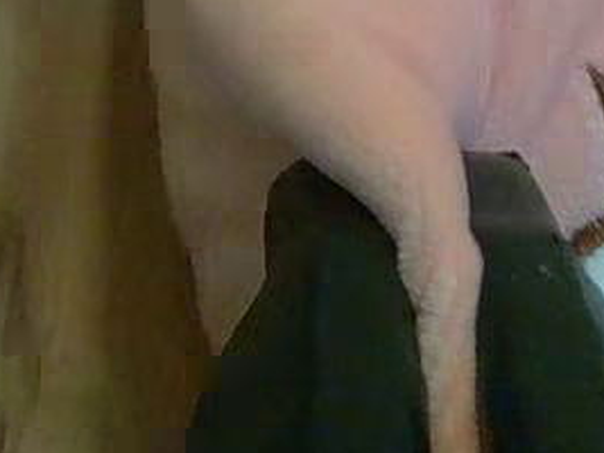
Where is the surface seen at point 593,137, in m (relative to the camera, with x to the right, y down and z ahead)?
(0.034, -0.010, 0.106)

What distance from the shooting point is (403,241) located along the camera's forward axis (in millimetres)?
70

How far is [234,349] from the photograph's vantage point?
2.76 inches

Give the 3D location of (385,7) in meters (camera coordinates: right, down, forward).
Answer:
(0.008, -0.021, 0.088)

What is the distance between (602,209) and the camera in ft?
0.346

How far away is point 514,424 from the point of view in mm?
63

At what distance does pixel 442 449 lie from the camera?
6.5 centimetres

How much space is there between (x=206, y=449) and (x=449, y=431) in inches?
0.65

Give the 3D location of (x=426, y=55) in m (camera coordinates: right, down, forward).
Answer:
(0.012, -0.017, 0.089)

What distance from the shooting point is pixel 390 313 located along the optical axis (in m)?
0.067

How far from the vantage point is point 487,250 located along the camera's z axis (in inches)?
2.77

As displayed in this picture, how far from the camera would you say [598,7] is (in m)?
0.107

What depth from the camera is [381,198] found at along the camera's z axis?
2.83 inches

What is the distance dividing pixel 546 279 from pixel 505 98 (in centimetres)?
3.9
